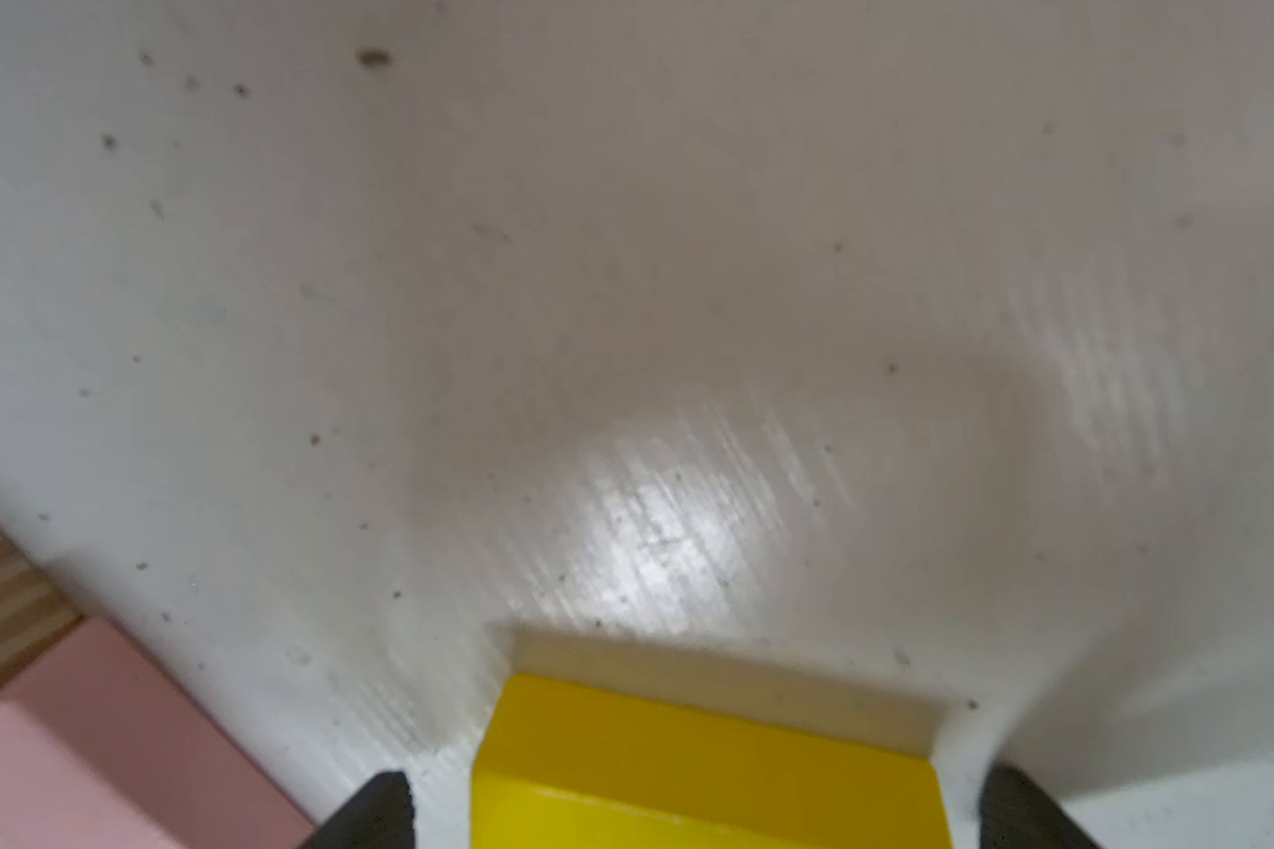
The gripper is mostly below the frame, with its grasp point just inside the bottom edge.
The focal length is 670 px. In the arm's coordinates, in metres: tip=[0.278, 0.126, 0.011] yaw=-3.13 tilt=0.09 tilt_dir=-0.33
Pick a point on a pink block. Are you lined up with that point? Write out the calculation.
Pink block: at (99, 779)
Where the gripper would land: (690, 818)
Gap right in the picture ≈ -0.083 m
Gap up in the picture ≈ 0.006 m
Picture right, in the arm's axes = (cos(yaw), sin(yaw)) = (cos(-3.13), sin(-3.13)) = (-1.000, -0.012)
Picture up, in the arm's axes = (-sin(yaw), cos(yaw)) = (0.012, -1.000)
Move = gap right × picture right + gap up × picture up = -0.083 × (-1.000, -0.012) + 0.006 × (0.012, -1.000) = (0.083, -0.005) m
New position = tip + move = (0.278, 0.126) + (0.083, -0.005) = (0.361, 0.121) m
Distance to move = √(0.083² + (-0.005)²) = 0.083 m
Lined up (within 0.02 m)? 0.083 ≥ 0.02, so no
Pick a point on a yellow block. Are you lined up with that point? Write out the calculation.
Yellow block: at (723, 841)
Where the gripper would land: (690, 818)
Gap right in the picture ≈ 0.005 m
Gap up in the picture ≈ 0.008 m (measured in the arm's xy plane; from this camera angle, the point appears below the landing spot)
Picture right, in the arm's axes = (cos(yaw), sin(yaw)) = (cos(-3.13), sin(-3.13)) = (-1.000, -0.012)
Picture up, in the arm's axes = (-sin(yaw), cos(yaw)) = (0.012, -1.000)
Move = gap right × picture right + gap up × picture up = 0.005 × (-1.000, -0.012) + 0.008 × (0.012, -1.000) = (-0.005, -0.008) m
New position = tip + move = (0.278, 0.126) + (-0.005, -0.008) = (0.273, 0.118) m
Distance to move = √((-0.005)² + (-0.008)²) = 0.009 m
Lined up (within 0.02 m)? 0.009 < 0.02, so yes
